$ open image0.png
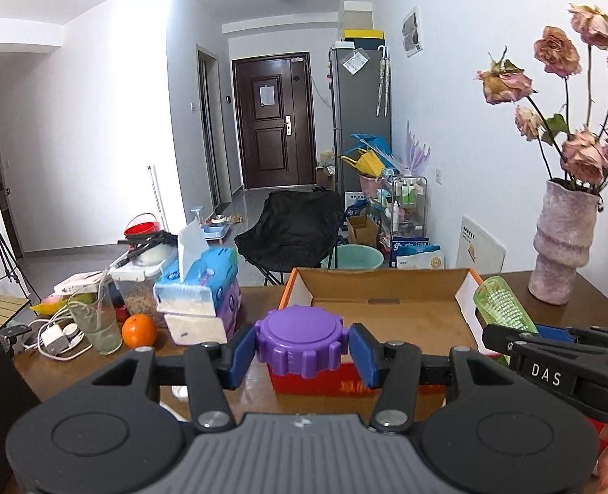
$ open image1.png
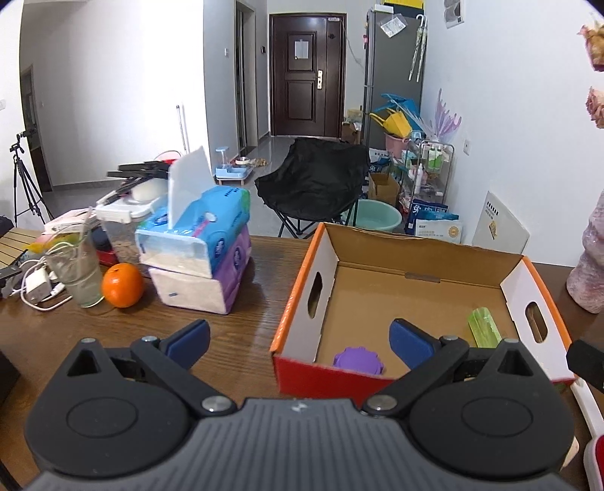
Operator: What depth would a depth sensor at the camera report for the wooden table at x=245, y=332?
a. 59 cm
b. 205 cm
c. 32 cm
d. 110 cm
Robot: c
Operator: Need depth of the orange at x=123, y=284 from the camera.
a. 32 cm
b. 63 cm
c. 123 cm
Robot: a
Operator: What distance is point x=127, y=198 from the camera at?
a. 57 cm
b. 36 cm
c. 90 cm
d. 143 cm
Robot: b
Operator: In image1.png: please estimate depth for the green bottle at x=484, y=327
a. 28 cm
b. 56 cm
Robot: a
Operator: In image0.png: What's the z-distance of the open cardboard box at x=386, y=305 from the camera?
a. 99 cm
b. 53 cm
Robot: b
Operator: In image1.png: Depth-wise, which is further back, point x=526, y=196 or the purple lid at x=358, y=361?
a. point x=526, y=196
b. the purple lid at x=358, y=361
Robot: a
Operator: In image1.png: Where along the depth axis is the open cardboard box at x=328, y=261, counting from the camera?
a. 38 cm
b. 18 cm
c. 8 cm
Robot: a
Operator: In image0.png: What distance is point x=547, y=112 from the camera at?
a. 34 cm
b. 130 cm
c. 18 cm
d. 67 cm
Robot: d
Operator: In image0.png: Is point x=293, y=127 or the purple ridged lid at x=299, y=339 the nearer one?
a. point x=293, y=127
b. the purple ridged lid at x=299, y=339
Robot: b
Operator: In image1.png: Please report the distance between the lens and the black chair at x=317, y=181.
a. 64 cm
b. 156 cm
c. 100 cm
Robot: b
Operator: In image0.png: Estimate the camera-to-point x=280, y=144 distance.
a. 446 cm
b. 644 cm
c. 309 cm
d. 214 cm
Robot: a
